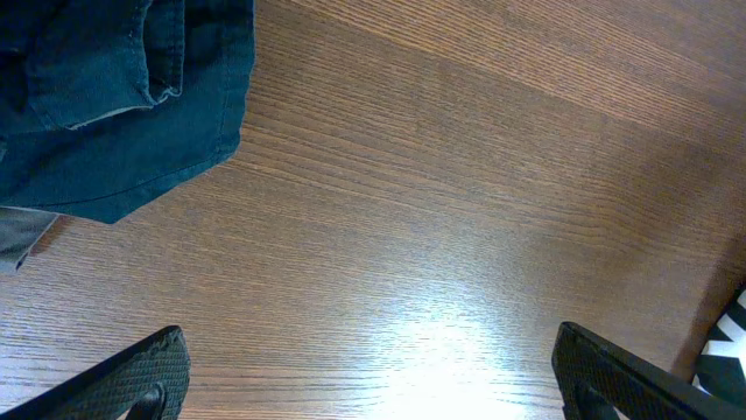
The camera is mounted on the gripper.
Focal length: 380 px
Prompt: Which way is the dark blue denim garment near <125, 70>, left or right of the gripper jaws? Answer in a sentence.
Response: To bring the tool in line with the dark blue denim garment near <125, 70>, nudge it left.

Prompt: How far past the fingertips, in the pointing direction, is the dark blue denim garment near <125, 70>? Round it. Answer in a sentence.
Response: Ignoring sideways offset, the dark blue denim garment near <125, 70> is ahead of the fingertips along the tool axis by 5 centimeters.

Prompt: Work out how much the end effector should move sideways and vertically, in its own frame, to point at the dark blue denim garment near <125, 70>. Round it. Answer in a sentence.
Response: Aligning the claw with the dark blue denim garment near <125, 70> in gripper coordinates takes 8 centimeters to the left and 6 centimeters up.

